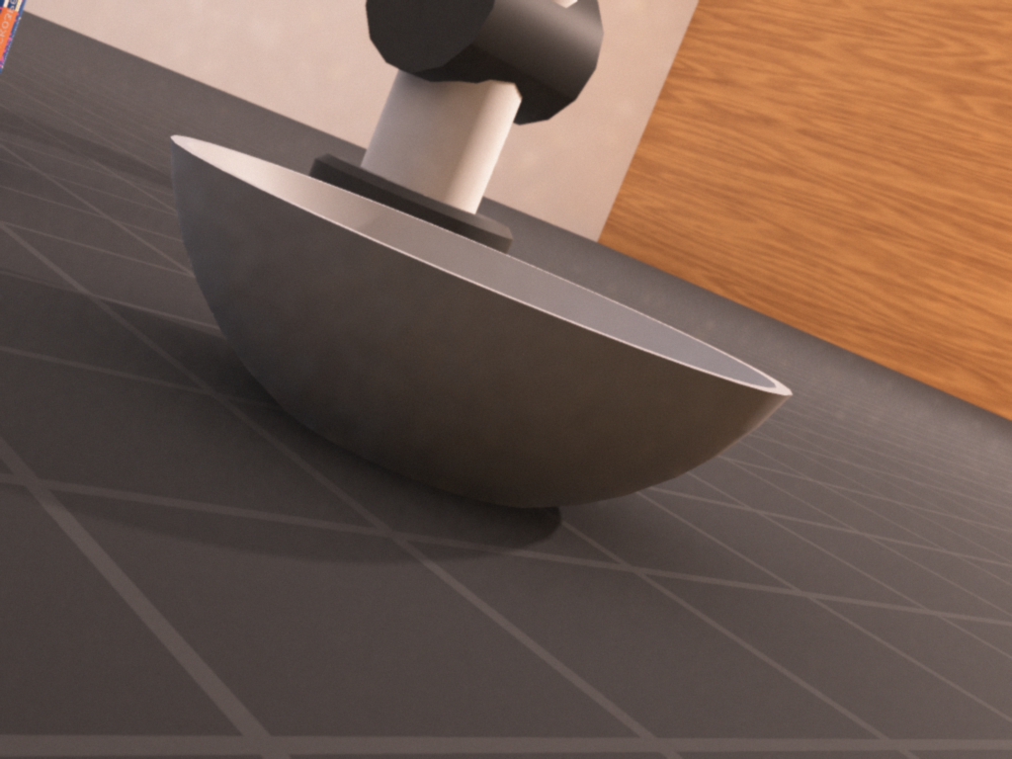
Operator: What is the distance between the bowl at (449, 345) and pixel (600, 456), measured point to point?
[A] 3.3 centimeters
[B] 1.6 centimeters
Robot: [A]
Operator: What is the distance between pixel (470, 145) and pixel (647, 461), measured point to point?
[A] 38.3 centimeters
[B] 6.4 centimeters
[C] 21.1 centimeters
[D] 11.6 centimeters
Robot: [A]
Operator: What is the distance between pixel (844, 525) and pixel (485, 178), measured point to point?
[A] 12.5 centimeters
[B] 27.2 centimeters
[C] 2.6 centimeters
[D] 5.7 centimeters
Robot: [B]
Operator: What is the distance between pixel (622, 243) and pixel (659, 453), measured point to point?
[A] 441.6 centimeters
[B] 289.2 centimeters
Robot: [A]
Operator: Depth reading at pixel (622, 243)?
[A] 931.2 centimeters
[B] 459.0 centimeters
[C] 226.2 centimeters
Robot: [B]
Operator: Compute the depth difference, pixel (485, 178) minus the bowl at (449, 345).
[A] 40.2 centimeters
[B] 73.7 centimeters
Robot: [A]
Operator: I want to know how far pixel (470, 145) is from the camera.
[A] 127.4 centimeters
[B] 279.8 centimeters
[C] 58.0 centimeters
Robot: [C]
Operator: Estimate the distance from the camera to pixel (659, 453).
[A] 92.6 centimeters
[B] 44.7 centimeters
[C] 192.1 centimeters
[D] 21.5 centimeters
Robot: [D]
